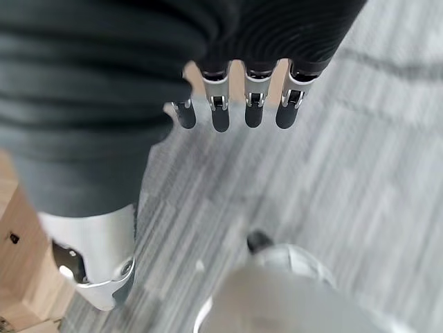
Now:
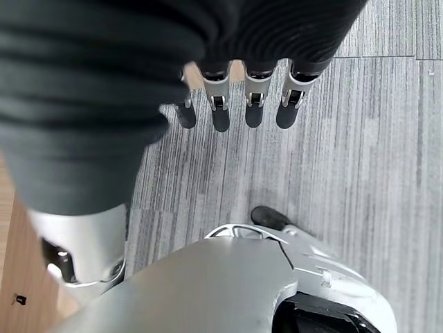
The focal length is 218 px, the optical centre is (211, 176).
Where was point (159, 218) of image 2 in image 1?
[162, 208]
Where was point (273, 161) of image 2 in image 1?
[287, 193]
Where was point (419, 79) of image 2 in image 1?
out of view
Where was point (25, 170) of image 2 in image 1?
on the gripper
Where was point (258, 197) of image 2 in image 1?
[261, 221]
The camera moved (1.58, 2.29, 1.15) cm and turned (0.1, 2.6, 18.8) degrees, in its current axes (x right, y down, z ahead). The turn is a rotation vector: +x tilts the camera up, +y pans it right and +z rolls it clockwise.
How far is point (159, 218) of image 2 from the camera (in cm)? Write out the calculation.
Same point in image 1: (162, 208)
Lens distortion: small
Without the rotation = (162, 208) rotated by (-0.1, -2.6, -18.8) degrees = (165, 225)
Parallax in y = 225 - 218 = 7 px, too small to triangulate
Estimated depth ≈ 66.6 cm
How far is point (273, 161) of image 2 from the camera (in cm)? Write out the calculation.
Same point in image 1: (287, 193)
Lens distortion: small
Without the rotation = (287, 193) rotated by (-0.1, -2.6, -18.8) degrees = (278, 170)
Parallax in y = 170 - 161 = 9 px, too small to triangulate
Estimated depth ≈ 61.4 cm
